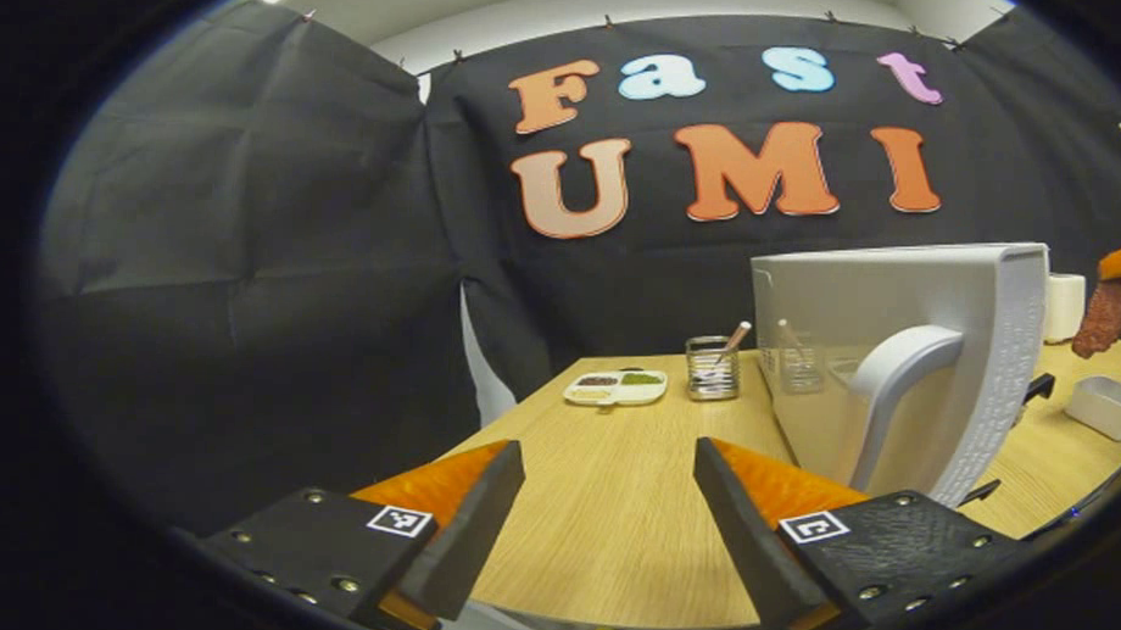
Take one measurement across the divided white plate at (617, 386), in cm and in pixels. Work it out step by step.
Actual span ≈ 16.9 cm
Opposite edges: (567, 387), (667, 387)
Apparent span = 667 - 567 = 100 px
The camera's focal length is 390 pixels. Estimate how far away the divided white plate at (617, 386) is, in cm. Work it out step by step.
Distance = focal length × actual span / apparent span = 390 × 16.9 / 100 = 65.9 cm
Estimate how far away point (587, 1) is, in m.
1.107
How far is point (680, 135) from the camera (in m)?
0.910
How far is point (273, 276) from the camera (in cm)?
57.9
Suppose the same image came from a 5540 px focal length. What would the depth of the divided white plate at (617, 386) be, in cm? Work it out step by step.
Distance = focal length × actual span / apparent span = 5540 × 16.9 / 100 = 936.3 cm
